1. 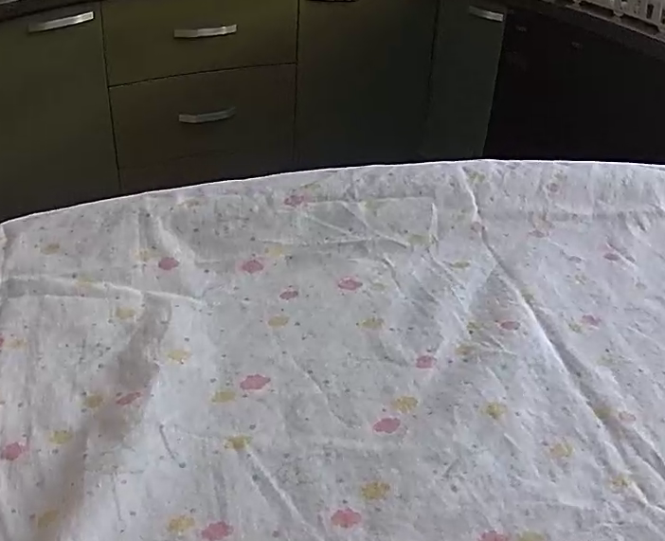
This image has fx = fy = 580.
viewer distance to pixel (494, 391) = 22 cm
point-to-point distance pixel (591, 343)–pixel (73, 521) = 23 cm
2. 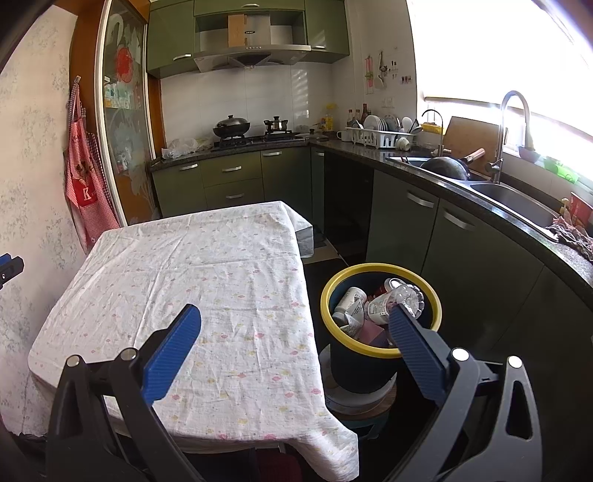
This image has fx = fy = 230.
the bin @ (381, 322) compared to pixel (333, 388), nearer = the bin @ (381, 322)
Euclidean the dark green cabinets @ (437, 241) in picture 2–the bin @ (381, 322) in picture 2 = 46 cm
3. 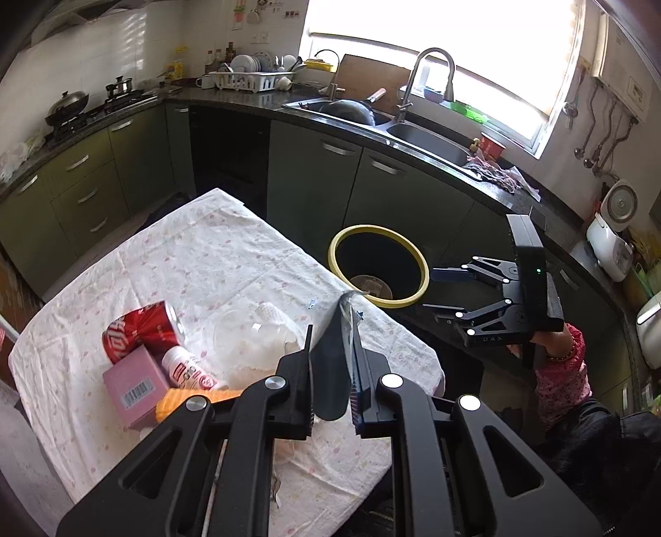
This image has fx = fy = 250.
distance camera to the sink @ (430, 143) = 98 cm
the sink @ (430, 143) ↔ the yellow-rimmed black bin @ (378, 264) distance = 71 cm
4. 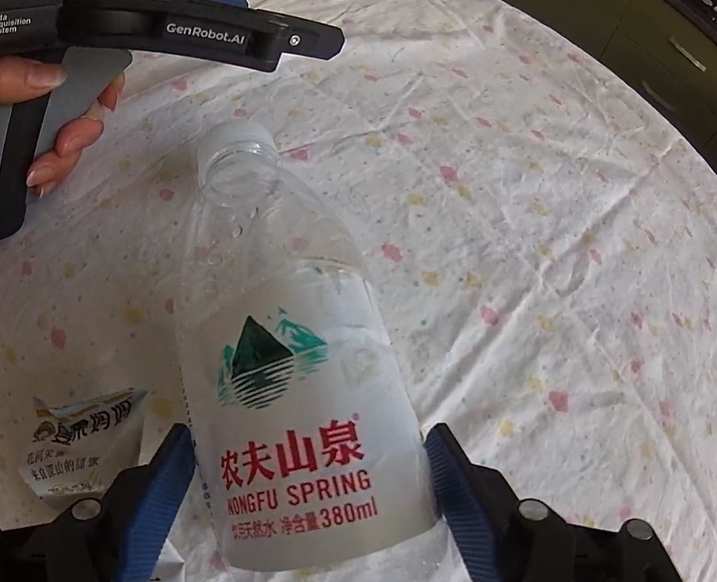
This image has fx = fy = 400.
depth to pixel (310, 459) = 8 cm
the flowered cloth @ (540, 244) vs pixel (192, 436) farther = the flowered cloth @ (540, 244)
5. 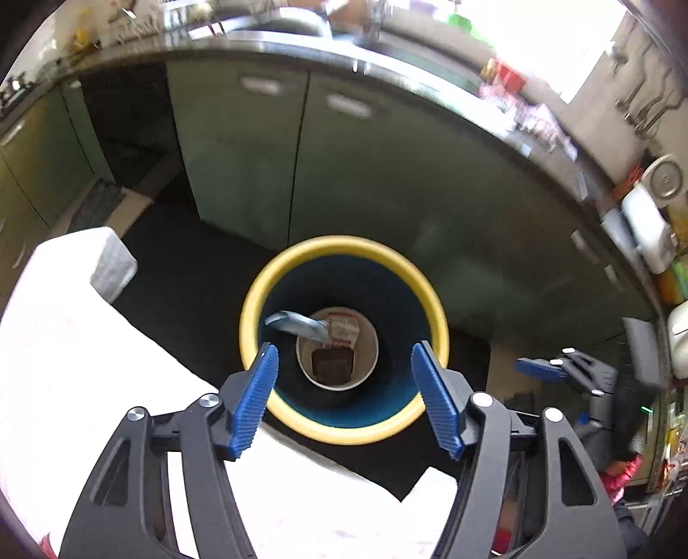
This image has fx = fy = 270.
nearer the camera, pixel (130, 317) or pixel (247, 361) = pixel (247, 361)
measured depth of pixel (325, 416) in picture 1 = 21 cm
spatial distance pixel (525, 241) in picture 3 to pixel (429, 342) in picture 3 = 111 cm
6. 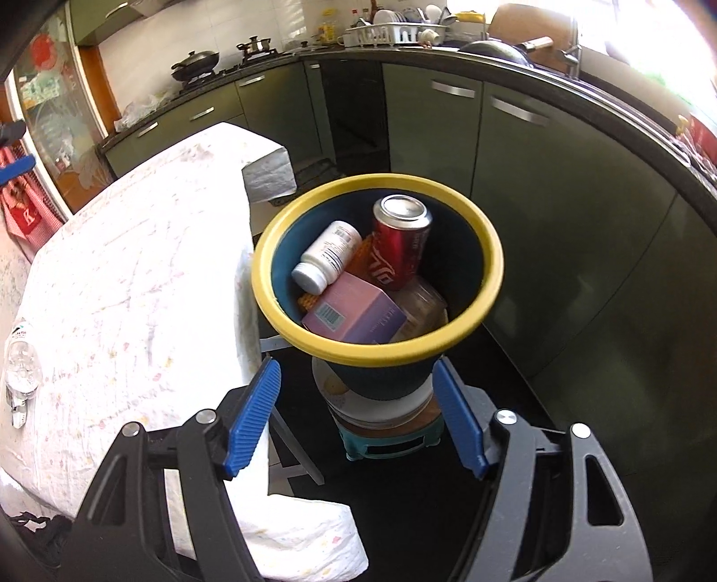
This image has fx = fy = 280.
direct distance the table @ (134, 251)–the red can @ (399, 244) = 29 cm
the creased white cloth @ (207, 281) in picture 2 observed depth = 40 cm
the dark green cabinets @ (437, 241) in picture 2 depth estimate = 66 cm
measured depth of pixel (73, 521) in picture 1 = 16 cm
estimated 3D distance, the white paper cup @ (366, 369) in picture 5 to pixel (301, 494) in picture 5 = 27 cm
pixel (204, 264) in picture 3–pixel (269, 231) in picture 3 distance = 14 cm
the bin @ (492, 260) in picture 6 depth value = 22 cm
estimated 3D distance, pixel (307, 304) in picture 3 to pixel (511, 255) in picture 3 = 76 cm
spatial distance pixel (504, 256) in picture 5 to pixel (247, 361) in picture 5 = 63 cm
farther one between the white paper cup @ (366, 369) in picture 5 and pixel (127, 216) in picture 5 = pixel (127, 216) in picture 5
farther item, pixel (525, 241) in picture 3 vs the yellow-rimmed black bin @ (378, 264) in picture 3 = the yellow-rimmed black bin @ (378, 264) in picture 3
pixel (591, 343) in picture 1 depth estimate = 26 cm
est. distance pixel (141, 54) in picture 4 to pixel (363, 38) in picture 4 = 16 cm
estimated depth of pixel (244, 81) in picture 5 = 40 cm
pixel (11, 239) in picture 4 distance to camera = 16 cm
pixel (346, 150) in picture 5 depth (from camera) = 50 cm
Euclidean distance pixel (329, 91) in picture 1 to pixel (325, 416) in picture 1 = 139 cm
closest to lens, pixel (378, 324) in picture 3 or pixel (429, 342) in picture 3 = pixel (378, 324) in picture 3
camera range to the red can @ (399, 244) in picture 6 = 29 cm
